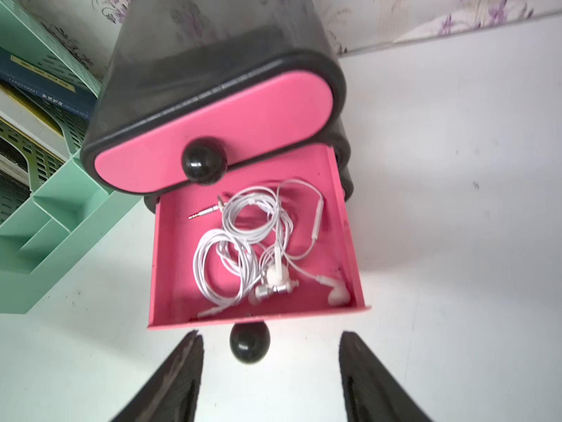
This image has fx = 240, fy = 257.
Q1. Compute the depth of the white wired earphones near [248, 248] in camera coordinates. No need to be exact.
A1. Around 191 millimetres

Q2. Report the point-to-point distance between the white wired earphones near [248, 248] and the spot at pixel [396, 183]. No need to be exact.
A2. Around 184 millimetres

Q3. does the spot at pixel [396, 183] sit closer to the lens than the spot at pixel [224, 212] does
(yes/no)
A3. No

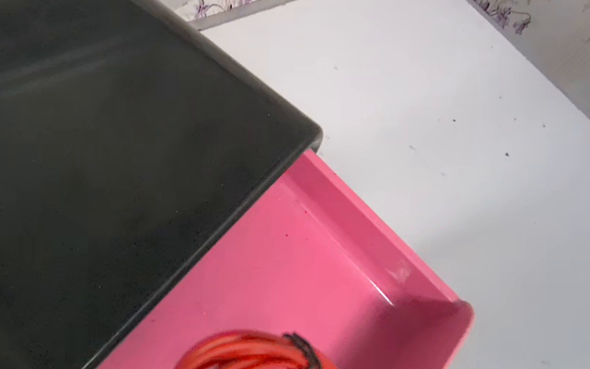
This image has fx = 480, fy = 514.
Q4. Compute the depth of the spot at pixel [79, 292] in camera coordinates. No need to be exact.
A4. Around 165 millimetres

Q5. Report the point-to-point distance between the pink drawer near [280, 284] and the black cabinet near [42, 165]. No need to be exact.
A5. Around 132 millimetres

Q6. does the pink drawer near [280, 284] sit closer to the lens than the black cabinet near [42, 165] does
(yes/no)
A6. No

